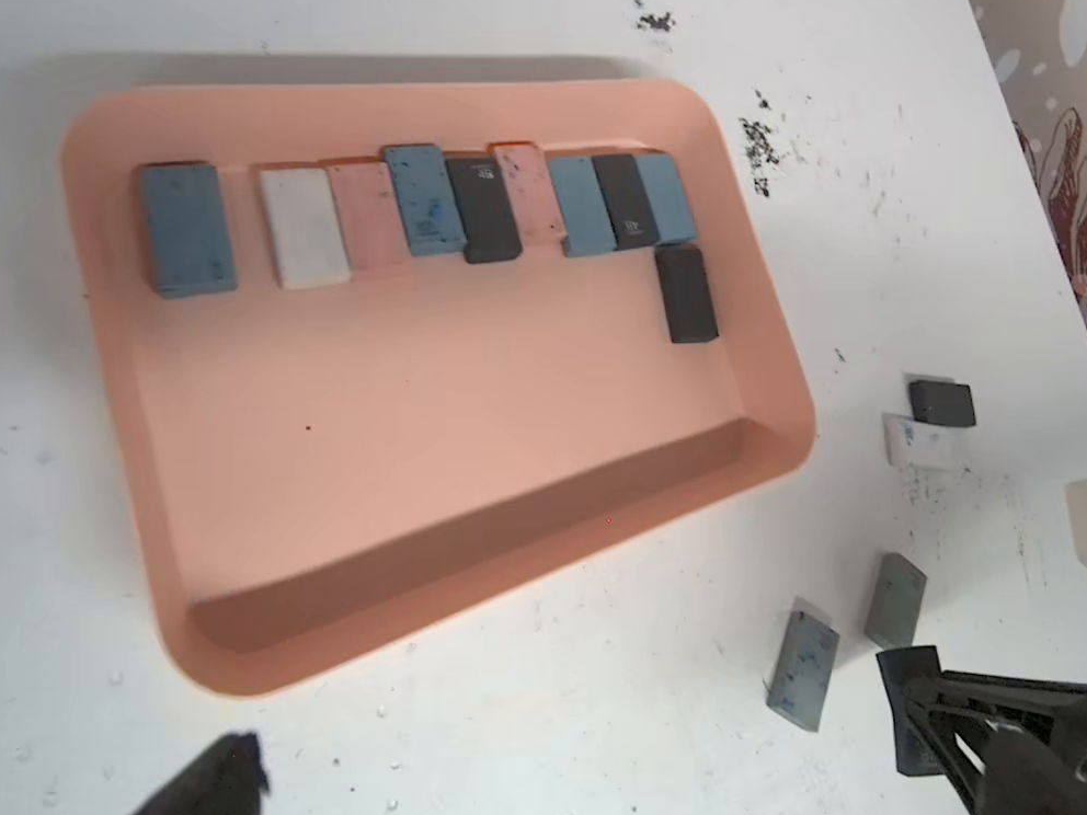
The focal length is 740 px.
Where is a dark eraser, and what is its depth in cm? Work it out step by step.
Pixel: (683, 277)
Endpoints: (677, 245), (695, 342)
Size in pixels = √((695 - 677)² + (342 - 245)²) = 99 px
True size ≈ 4.7 cm
Distance from the camera = focal length × true size / size in pixels = 740 × 4.7 / 99 = 35.1 cm
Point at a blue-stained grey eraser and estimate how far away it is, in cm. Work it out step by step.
Pixel: (179, 191)
Endpoints: (177, 163), (196, 293)
Size in pixels = √((196 - 177)² + (293 - 163)²) = 131 px
True size ≈ 4.7 cm
Distance from the camera = focal length × true size / size in pixels = 740 × 4.7 / 131 = 26.5 cm
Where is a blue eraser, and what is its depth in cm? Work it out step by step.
Pixel: (435, 232)
Endpoints: (410, 145), (440, 254)
Size in pixels = √((440 - 410)² + (254 - 145)²) = 113 px
True size ≈ 4.7 cm
Distance from the camera = focal length × true size / size in pixels = 740 × 4.7 / 113 = 30.8 cm
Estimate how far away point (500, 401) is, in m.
0.32
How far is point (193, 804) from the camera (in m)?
0.08
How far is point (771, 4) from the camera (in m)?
0.48
